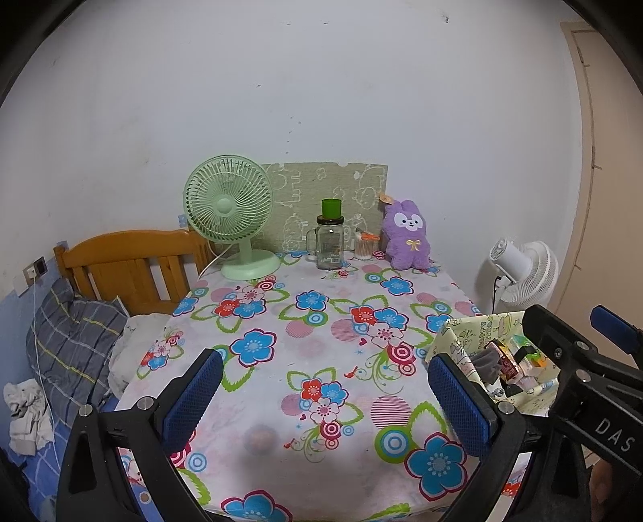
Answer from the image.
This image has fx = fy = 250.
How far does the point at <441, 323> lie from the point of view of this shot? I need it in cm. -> 46.7 centimetres
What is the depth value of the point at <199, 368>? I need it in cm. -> 9.0 centimetres
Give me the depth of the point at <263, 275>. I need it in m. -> 0.648 metres
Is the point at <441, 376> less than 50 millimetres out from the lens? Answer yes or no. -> No
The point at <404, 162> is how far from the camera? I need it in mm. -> 677 millimetres
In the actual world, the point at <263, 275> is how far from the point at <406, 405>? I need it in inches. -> 18.9 inches
